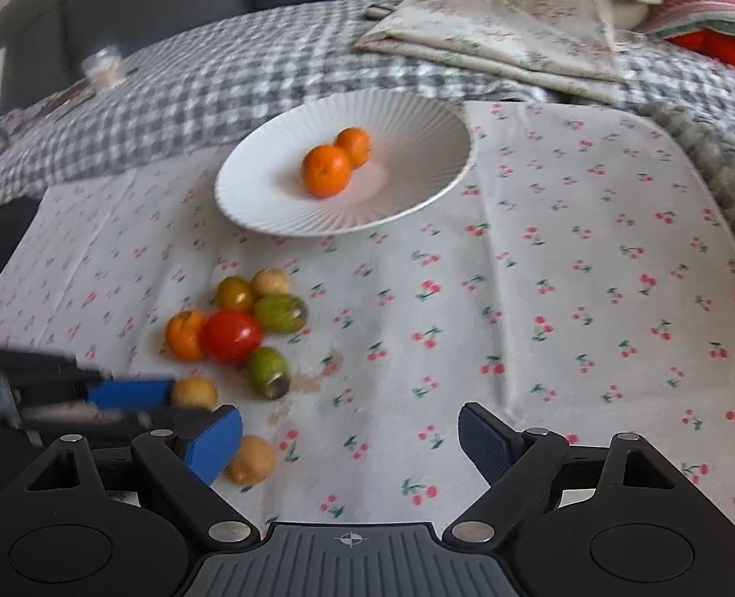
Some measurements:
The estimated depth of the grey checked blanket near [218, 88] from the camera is 0.438 meters.
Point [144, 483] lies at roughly 0.073 meters from the camera.
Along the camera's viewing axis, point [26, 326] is 0.327 meters out.
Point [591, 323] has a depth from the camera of 0.234 meters.
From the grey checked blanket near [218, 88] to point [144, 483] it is 0.489 meters.
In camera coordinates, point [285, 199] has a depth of 0.337 meters.
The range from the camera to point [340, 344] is 0.259 meters.
